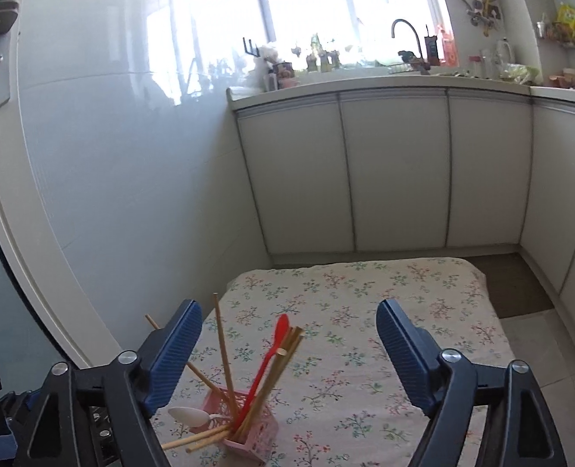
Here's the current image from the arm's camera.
Ranking the point at (x=135, y=385) and the point at (x=500, y=138) by distance from the camera, which comes out farther? Answer: point at (x=500, y=138)
Give the depth of the point at (x=306, y=382) relative to the camera. Report lengths in cm. Number only. Answer: 38.5
Tell me how far into the scene the point at (x=439, y=123) sits, measured from the camera. Report lengths in cm. Number only. Answer: 77.6
From where this photo was taken, how far away is the point at (x=313, y=440) in cm? Number only. Answer: 28.6
If I'm looking through this camera, how far away is the point at (x=240, y=325) in cm? Number only. Answer: 52.8
